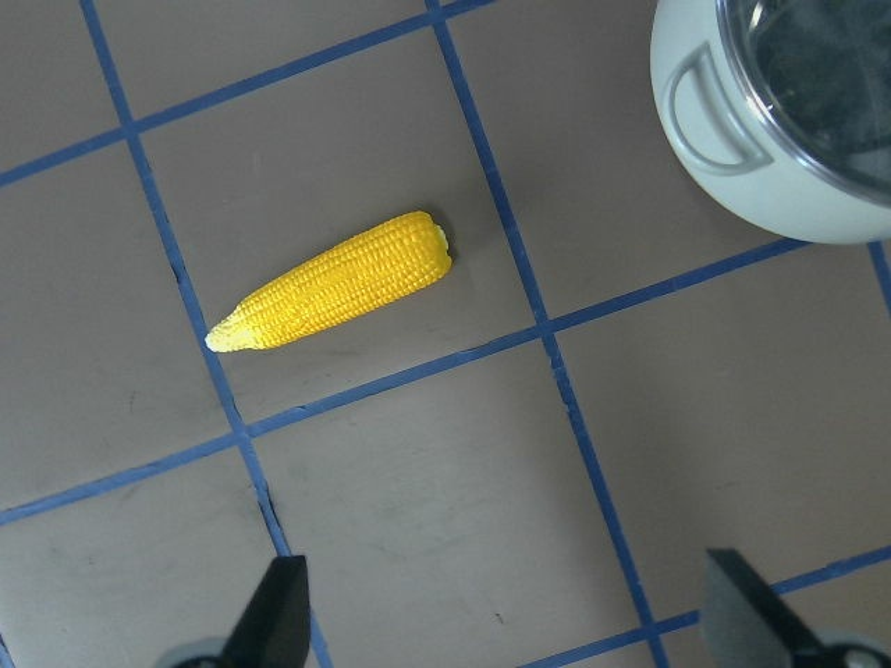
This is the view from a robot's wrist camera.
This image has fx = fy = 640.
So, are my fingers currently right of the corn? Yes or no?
yes
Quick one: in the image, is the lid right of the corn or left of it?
right
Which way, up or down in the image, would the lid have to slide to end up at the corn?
down
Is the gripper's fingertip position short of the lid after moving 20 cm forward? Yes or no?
yes
